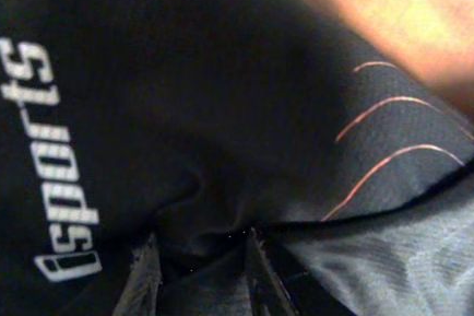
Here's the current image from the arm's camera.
What's the forward offset of the fabric at pixel 117,109 from the fingertips along the tool axis? Looking down the gripper's axis, the fingertips are behind the fabric at pixel 117,109 by 1.1cm.
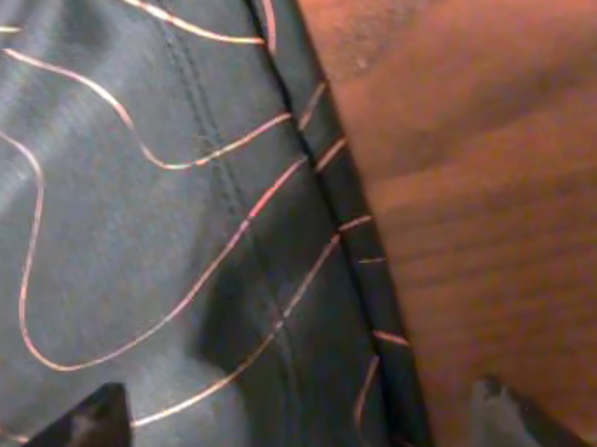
What's the forward offset of the fabric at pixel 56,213 from the fingertips along the tool axis? Looking down the gripper's axis, the fingertips are behind the fabric by 4.5cm.
